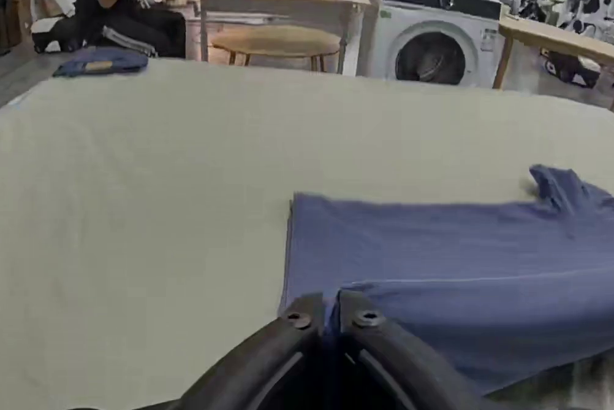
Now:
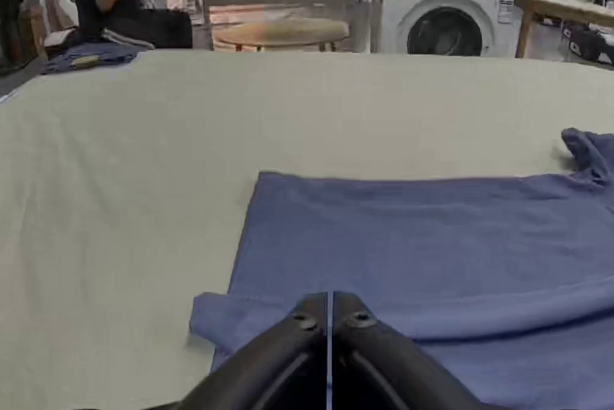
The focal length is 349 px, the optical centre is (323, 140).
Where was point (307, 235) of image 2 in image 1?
[338, 248]
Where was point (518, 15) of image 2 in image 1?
[500, 42]
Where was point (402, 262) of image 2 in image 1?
[410, 269]
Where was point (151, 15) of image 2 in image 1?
[149, 15]
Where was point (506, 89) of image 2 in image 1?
[487, 121]
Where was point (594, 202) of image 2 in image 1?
[553, 226]
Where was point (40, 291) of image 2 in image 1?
[118, 298]
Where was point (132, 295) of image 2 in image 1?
[206, 297]
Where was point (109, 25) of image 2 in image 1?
[108, 22]
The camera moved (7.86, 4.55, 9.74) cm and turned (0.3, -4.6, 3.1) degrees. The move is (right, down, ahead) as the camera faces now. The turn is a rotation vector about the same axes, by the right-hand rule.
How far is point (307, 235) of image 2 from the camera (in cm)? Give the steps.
Same point in image 1: (338, 248)
Lens distortion: small
Without the rotation = (338, 248) rotated by (-0.3, 4.6, -3.1) degrees = (372, 249)
Parallax in x = 372 − 307 = 65 px
Pixels from centre = 372 − 323 = 49 px
Depth = (focal length × move right − pixels from centre × move ahead) ÷ parallax = (349 × 7.86 − 49 × 9.74) ÷ 65 = (2743.14 − 477.26) ÷ 65 = 2265.88 ÷ 65 = 34.9 cm
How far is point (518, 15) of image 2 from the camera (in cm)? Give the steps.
Same point in image 1: (500, 42)
Lens distortion: too large to triangulate
Depth by eye ≈ 138.7 cm
